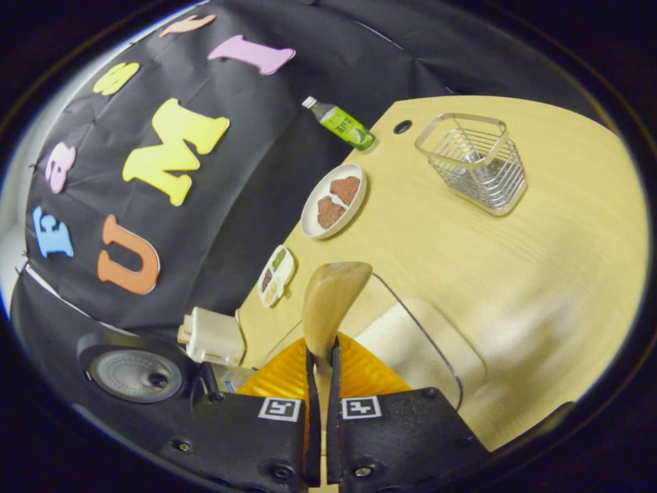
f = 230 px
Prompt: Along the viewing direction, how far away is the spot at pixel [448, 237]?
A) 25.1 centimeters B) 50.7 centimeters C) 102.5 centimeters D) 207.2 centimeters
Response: A

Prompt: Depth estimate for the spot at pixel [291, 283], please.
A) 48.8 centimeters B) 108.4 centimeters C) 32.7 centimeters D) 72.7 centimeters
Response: A

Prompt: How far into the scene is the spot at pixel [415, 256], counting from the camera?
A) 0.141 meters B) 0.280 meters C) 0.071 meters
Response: B

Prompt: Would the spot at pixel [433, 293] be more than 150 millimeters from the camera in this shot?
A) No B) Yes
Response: B

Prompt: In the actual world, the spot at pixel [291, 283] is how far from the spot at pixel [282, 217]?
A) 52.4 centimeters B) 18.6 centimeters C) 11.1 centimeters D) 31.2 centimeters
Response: D

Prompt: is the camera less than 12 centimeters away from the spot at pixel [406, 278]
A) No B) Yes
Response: A

